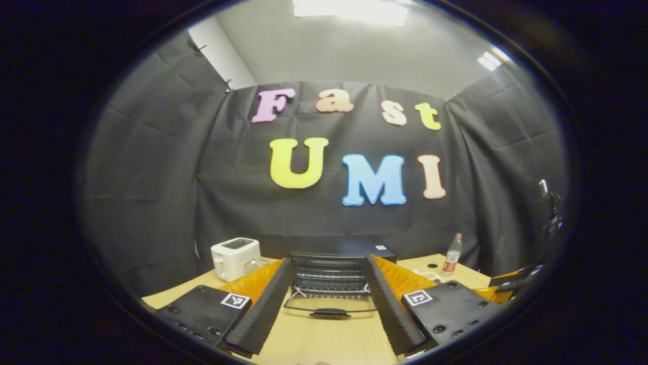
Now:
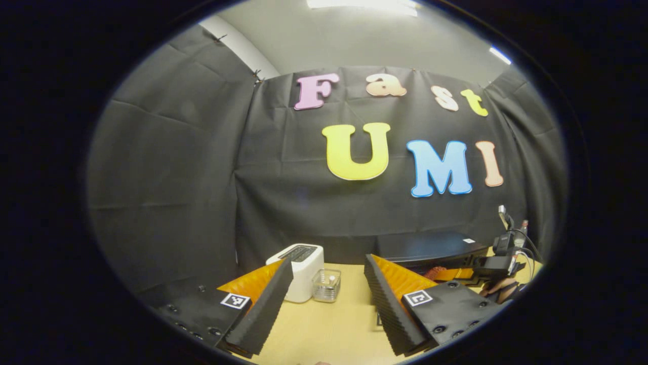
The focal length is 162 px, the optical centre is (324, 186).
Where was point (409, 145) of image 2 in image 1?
[344, 158]
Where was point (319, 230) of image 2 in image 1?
[260, 228]
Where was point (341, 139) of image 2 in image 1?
[284, 151]
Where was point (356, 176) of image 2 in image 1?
[292, 185]
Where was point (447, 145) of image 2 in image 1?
[384, 159]
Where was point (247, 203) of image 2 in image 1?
[205, 202]
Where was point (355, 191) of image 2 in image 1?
[293, 197]
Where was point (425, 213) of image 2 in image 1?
[355, 220]
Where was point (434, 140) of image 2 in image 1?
[370, 154]
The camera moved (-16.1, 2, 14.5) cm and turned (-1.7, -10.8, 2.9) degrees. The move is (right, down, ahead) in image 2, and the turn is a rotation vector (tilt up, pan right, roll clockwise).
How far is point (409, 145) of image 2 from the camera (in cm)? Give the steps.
Match in image 1: (344, 158)
Lens distortion: too large to triangulate
Estimated depth ≈ 72.4 cm
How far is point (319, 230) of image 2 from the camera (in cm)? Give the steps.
Match in image 1: (260, 228)
Lens distortion: too large to triangulate
Estimated depth ≈ 74.7 cm
